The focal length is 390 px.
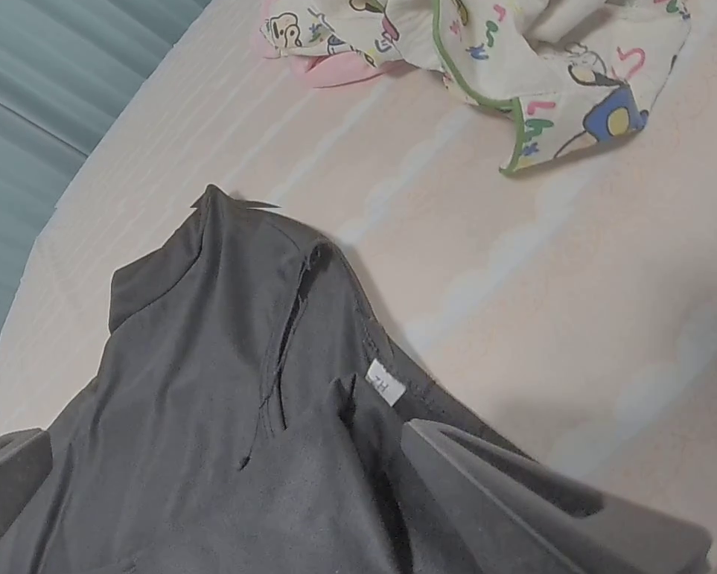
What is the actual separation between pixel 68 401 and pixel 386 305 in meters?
0.384

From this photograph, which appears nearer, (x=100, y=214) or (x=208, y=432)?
(x=208, y=432)

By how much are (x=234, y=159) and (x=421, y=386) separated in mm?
281

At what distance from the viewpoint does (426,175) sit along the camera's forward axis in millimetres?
213

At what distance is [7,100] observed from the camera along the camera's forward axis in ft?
3.241

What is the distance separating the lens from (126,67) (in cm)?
116.2

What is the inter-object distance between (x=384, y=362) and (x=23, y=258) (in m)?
2.196

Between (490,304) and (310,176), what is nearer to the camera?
(490,304)

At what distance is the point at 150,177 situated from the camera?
49.3cm

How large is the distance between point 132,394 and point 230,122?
30.3 cm

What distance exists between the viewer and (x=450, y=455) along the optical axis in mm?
84

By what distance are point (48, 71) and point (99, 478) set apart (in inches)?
62.31

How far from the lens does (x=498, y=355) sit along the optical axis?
6.24 inches

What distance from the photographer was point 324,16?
232mm

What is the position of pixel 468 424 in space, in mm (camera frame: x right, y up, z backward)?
(43, -52, -151)

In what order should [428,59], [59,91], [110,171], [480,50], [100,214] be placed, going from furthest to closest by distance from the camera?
[59,91] → [110,171] → [100,214] → [428,59] → [480,50]

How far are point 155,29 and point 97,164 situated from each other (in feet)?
2.308

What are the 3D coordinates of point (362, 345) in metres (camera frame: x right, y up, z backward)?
(0.002, -0.027, -0.186)

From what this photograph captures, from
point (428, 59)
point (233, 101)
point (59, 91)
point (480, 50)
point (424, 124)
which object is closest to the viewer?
point (480, 50)

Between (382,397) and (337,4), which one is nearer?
(382,397)

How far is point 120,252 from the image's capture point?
43.3cm

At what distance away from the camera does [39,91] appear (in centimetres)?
104.3

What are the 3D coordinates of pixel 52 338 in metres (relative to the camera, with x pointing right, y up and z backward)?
(-0.467, -0.096, -0.479)
